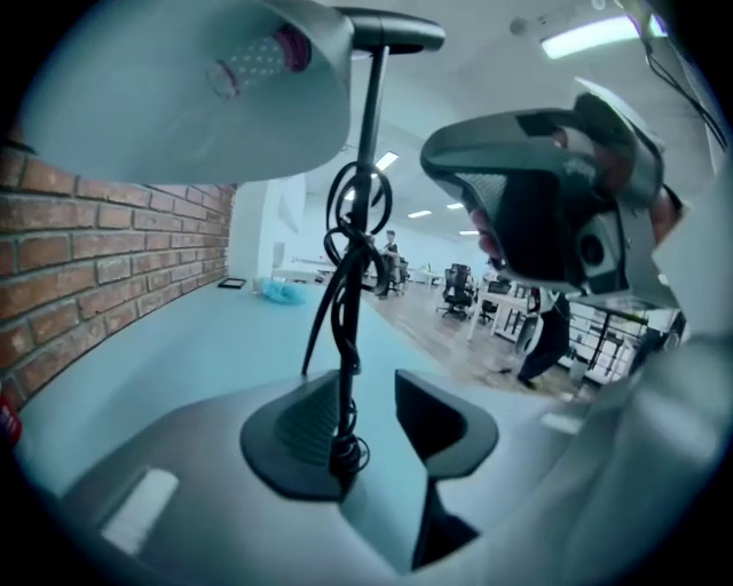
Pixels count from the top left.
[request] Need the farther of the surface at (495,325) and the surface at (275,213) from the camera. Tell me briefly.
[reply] The surface at (495,325) is farther.
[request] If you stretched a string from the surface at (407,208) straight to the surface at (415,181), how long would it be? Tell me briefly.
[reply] About 0.86 m, straight-line.
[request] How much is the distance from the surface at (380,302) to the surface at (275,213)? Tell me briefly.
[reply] approx 2.78 m
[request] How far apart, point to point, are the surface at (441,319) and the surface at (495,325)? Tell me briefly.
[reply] I'd say 0.96 m.
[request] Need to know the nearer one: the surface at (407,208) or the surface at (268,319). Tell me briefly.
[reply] The closer one is the surface at (268,319).
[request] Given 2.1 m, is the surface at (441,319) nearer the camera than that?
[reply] Nope
